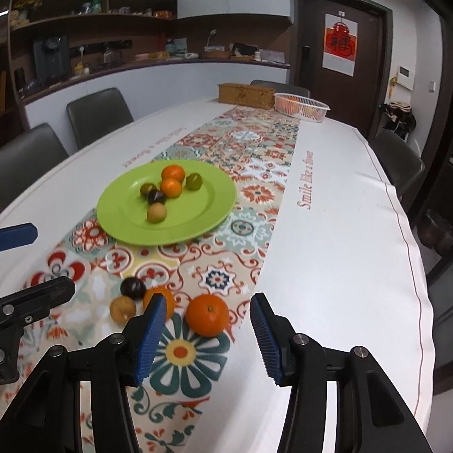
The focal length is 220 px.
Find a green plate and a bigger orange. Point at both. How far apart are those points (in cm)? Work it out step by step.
Green plate: at (196, 211), depth ≈ 31.1 cm
Bigger orange: at (208, 310), depth ≈ 18.2 cm
Difference across the image ≈ 10.4 cm
Depth difference = 31.1 - 18.2 = 12.9 cm
Straight-line distance = √(difference across the image² + depth difference²) = √(10.4² + 12.9²) = 16.6 cm
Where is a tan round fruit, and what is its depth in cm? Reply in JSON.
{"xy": [122, 307], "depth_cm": 19.0}
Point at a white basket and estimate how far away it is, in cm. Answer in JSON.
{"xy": [295, 106], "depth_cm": 70.6}
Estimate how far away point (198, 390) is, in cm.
15.9
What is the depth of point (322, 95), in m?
1.598
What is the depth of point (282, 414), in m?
0.138
